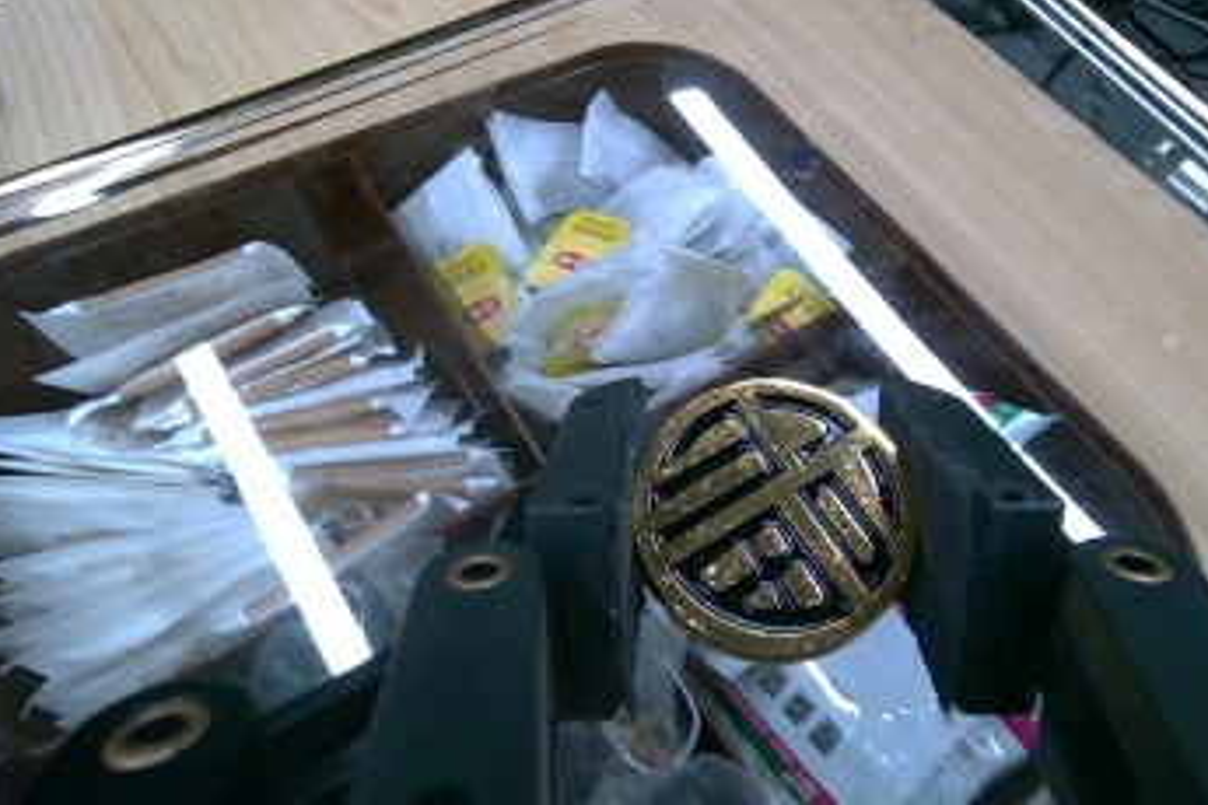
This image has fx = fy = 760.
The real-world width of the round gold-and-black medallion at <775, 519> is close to 0.033 m.
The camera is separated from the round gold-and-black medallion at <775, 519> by 0.090 m.
